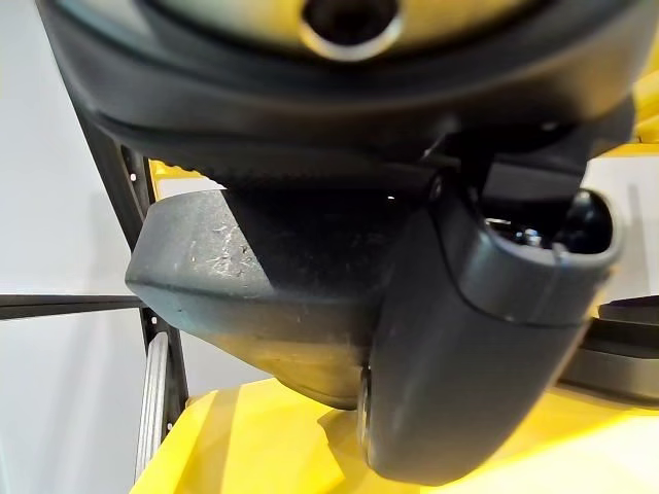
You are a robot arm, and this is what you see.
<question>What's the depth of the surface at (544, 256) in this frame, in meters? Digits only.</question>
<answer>0.054</answer>
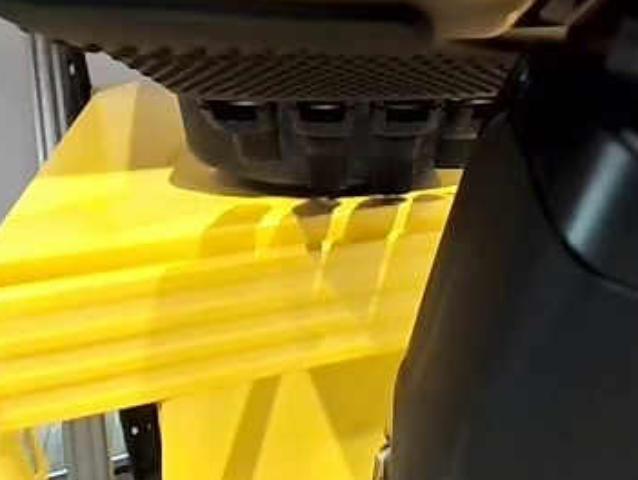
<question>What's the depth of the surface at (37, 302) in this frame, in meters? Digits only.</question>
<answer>0.168</answer>
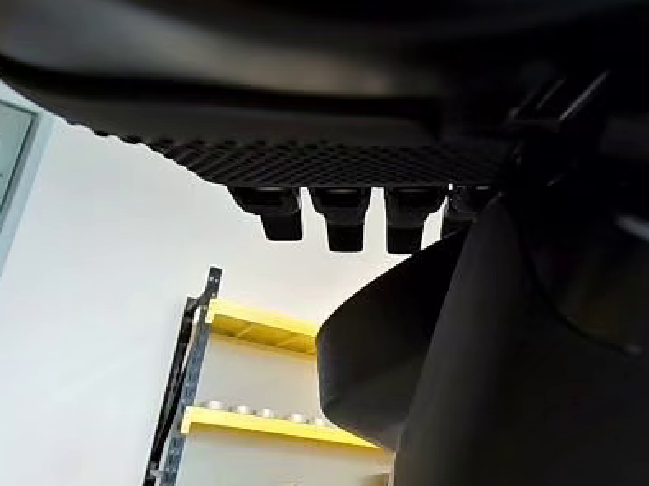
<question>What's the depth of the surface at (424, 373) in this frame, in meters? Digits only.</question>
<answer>0.086</answer>
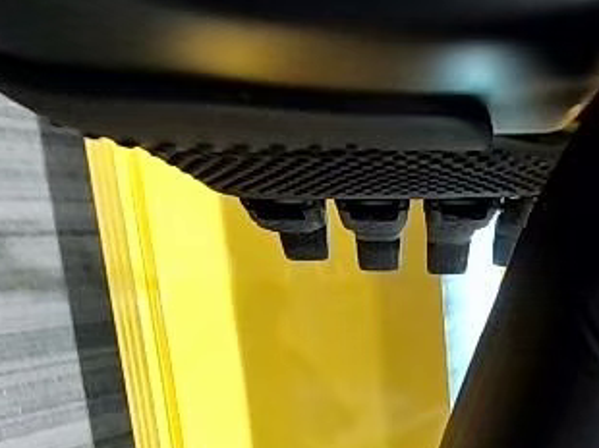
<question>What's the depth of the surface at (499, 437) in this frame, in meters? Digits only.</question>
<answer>0.062</answer>
